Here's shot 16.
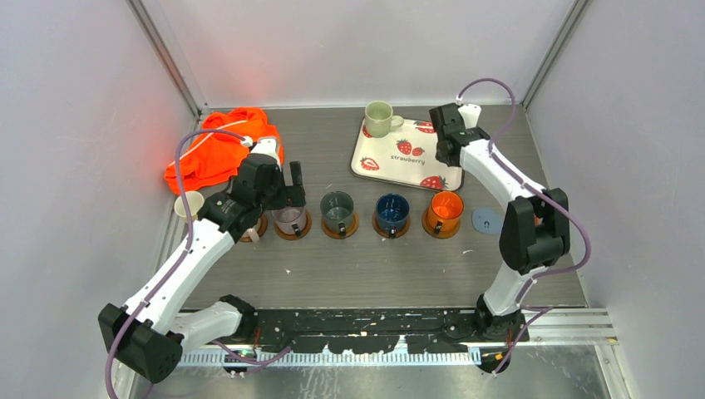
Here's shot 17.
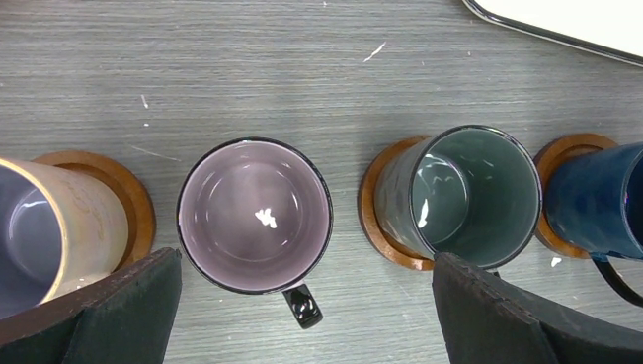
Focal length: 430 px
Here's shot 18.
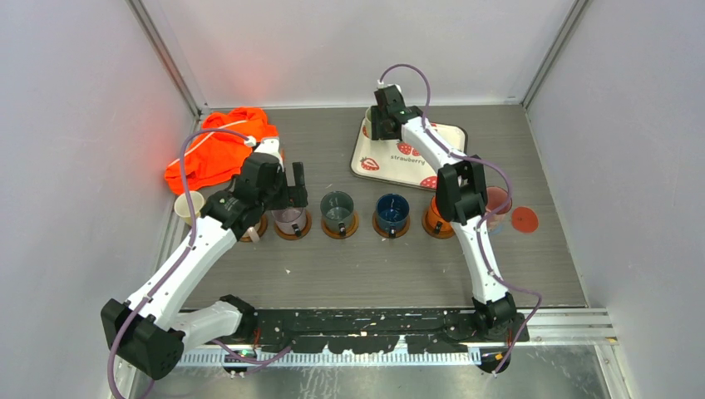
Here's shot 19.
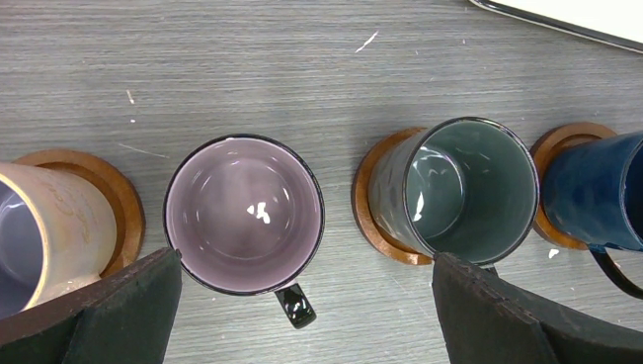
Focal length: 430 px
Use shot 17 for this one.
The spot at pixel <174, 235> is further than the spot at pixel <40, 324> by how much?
Depth difference is 24.3 cm.
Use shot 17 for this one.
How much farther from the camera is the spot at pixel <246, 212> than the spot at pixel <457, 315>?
20.2 cm.
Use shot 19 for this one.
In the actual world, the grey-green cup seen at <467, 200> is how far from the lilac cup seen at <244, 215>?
approx 17.5 cm
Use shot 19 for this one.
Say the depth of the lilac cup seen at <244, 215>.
That's 31.6 cm.
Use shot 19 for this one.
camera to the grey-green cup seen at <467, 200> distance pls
Maybe 33.9 cm.
